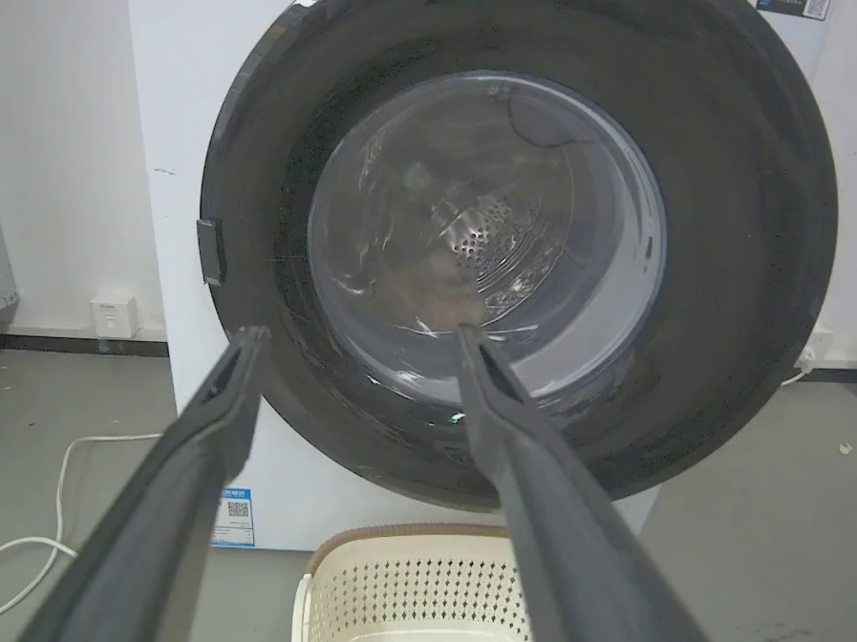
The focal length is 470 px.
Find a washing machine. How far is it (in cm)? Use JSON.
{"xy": [515, 156], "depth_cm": 45.3}
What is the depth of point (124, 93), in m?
0.93
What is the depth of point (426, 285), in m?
0.52
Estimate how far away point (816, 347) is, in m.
1.10
